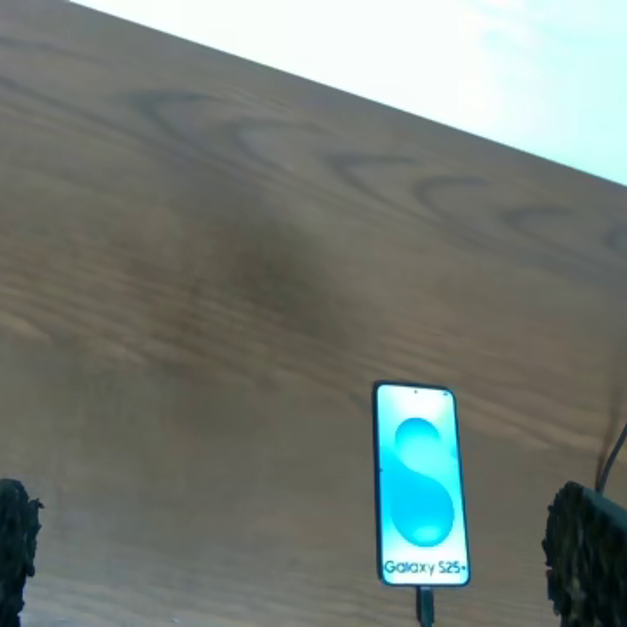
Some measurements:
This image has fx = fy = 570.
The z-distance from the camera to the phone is 18.4 inches.
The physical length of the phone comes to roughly 6.3 inches.
